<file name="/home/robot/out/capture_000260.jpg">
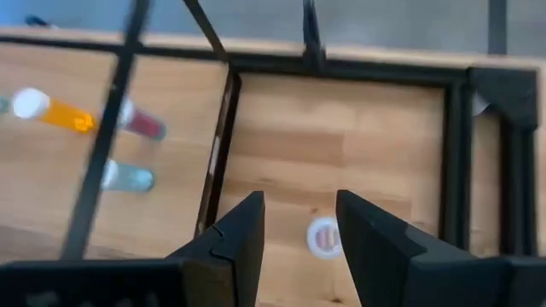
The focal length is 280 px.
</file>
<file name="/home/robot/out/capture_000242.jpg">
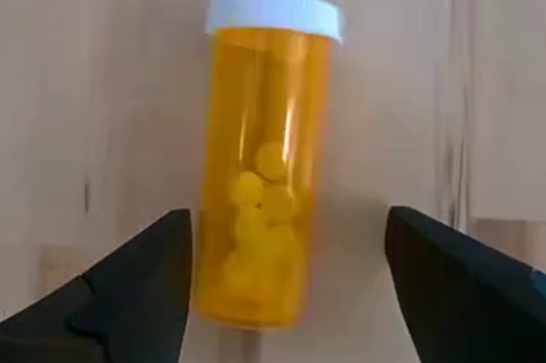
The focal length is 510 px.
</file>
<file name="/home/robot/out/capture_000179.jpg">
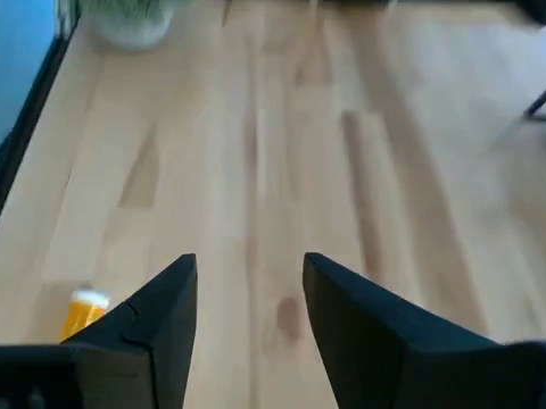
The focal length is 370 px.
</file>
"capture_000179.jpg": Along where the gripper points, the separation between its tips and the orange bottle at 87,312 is 12.5 cm.
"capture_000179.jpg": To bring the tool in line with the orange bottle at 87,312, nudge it left.
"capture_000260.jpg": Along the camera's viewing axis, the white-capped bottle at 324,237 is 28.4 cm out.
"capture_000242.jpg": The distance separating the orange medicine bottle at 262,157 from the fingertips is 1.9 cm.
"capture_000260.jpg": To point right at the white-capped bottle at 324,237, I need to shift 3.7 cm to the right and 12.5 cm down.
